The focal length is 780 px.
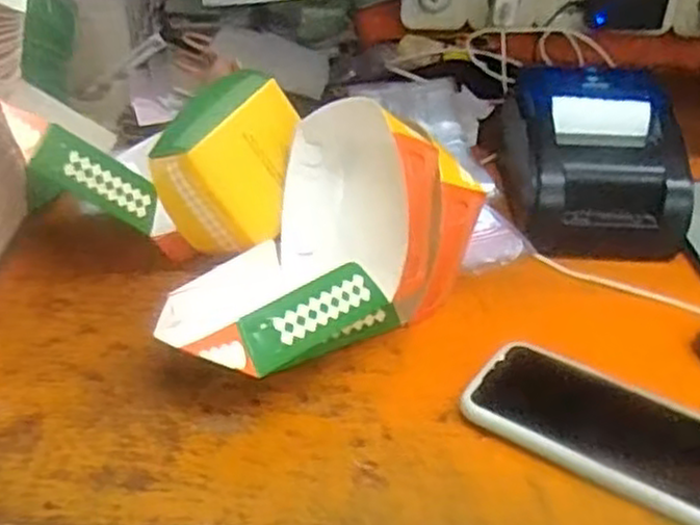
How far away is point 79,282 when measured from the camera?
0.597 metres

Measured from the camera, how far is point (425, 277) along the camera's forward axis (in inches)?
20.87

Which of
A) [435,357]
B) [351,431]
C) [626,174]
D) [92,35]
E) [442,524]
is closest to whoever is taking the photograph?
[442,524]

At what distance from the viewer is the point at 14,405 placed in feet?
1.563

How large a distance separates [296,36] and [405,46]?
0.141 metres

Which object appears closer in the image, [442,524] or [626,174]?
[442,524]

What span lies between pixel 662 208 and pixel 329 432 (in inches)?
13.50

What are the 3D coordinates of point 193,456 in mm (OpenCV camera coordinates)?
(-90, 112, 443)

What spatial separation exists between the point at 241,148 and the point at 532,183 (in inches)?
9.17

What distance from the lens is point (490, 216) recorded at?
26.05 inches

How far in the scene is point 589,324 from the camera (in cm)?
57.2

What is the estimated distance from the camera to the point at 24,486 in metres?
0.421

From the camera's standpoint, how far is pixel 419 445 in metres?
0.458

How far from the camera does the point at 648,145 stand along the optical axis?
672mm

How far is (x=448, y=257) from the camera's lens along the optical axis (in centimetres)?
54.4

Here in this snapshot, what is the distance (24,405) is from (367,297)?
224 mm

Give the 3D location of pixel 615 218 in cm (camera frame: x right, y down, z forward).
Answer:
(21.2, -3.4, 63.3)

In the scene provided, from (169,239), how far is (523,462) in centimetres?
31.1

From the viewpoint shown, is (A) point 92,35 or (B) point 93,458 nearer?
(B) point 93,458

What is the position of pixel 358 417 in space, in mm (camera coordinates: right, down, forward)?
(5, 96, 476)

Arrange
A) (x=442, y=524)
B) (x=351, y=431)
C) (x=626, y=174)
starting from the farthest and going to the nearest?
1. (x=626, y=174)
2. (x=351, y=431)
3. (x=442, y=524)

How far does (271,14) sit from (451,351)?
0.577 m

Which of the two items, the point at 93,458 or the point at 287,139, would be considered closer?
the point at 93,458
